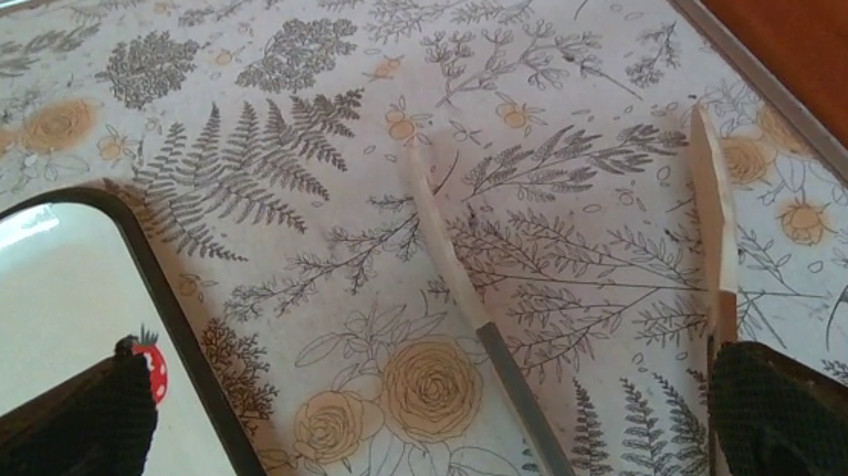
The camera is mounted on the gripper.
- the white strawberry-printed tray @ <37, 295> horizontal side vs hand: Left
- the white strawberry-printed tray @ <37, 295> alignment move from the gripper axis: Left by 17.2 cm and down by 9.1 cm
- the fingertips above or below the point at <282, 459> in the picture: Above
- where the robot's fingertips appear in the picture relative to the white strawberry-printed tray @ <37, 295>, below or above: Below
